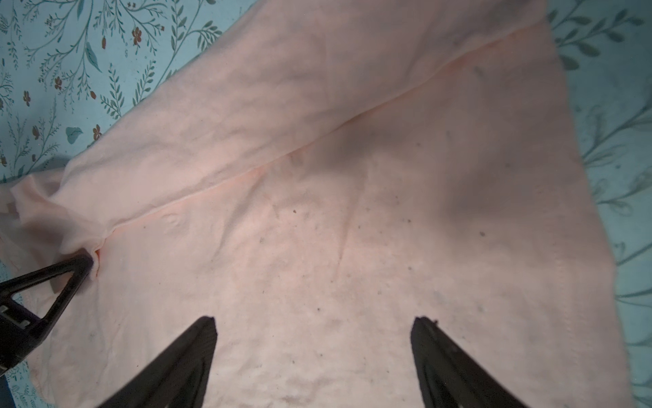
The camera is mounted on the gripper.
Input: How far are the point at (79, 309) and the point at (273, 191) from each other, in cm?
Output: It comes to 33.7 cm.
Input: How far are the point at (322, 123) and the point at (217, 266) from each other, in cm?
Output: It comes to 14.5 cm.
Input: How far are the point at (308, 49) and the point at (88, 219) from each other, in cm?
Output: It comes to 27.4 cm.
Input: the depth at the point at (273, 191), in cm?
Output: The point at (273, 191) sits about 17.3 cm away.
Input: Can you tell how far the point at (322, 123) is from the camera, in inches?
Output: About 6.1 in from the camera.
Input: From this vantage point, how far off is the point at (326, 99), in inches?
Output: Close to 5.9 in.
